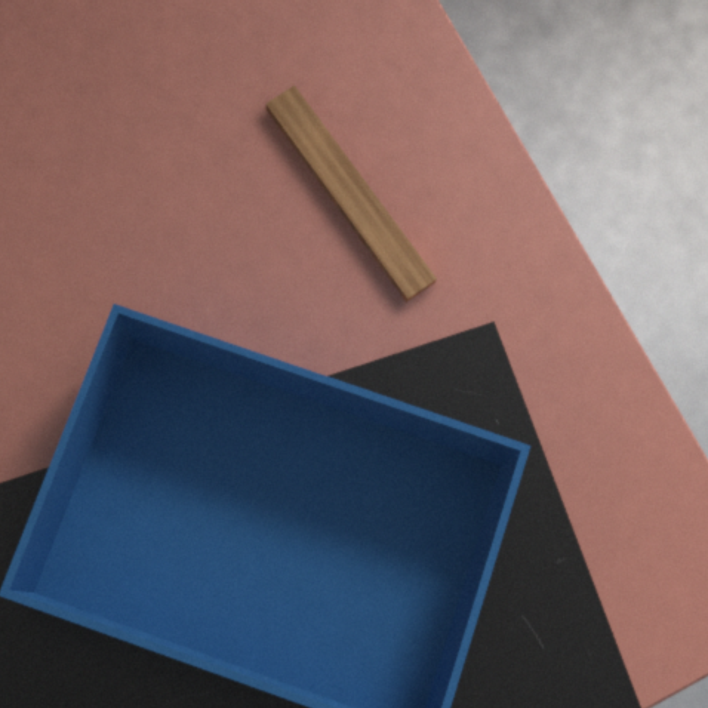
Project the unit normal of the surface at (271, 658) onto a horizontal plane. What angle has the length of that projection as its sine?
approximately 0°
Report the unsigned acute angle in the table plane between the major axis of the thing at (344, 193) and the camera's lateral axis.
approximately 55°
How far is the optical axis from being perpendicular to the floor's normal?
approximately 77°
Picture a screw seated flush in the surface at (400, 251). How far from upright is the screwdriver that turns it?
approximately 0°
